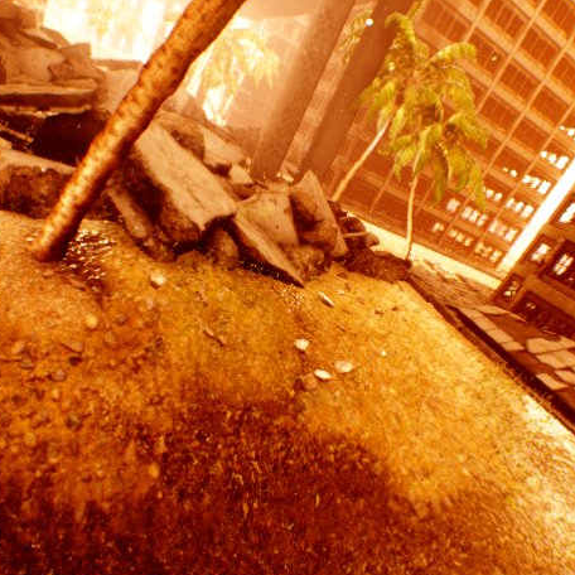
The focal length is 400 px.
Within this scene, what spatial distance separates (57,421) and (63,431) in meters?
0.16

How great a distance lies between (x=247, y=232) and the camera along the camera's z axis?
980 centimetres

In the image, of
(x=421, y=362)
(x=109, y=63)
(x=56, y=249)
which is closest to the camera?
(x=56, y=249)

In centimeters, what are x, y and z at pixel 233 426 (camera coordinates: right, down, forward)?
(-95, 245, 706)

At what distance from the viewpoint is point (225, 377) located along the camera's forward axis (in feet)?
24.1

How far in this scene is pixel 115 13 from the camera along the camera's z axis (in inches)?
2600

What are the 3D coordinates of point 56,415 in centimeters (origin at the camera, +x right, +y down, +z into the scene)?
(-318, 176, 549)

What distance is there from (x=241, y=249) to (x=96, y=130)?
452cm

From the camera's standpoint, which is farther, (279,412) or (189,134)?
(189,134)

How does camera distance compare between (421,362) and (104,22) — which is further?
(104,22)

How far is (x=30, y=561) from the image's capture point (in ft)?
15.4

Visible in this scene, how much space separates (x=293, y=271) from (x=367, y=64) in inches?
661

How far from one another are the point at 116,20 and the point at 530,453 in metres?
82.1

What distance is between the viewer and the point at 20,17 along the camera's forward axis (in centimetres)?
1809

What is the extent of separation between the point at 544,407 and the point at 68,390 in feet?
50.0

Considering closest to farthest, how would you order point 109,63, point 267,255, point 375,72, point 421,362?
point 267,255
point 421,362
point 375,72
point 109,63

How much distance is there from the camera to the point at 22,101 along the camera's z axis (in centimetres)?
776

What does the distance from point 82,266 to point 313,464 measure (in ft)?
17.9

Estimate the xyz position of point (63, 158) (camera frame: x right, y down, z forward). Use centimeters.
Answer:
(-527, -303, 946)

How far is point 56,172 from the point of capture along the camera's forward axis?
780 centimetres

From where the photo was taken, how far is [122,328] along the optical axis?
21.8ft

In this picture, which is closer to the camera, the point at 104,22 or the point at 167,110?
the point at 167,110

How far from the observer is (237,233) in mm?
9368
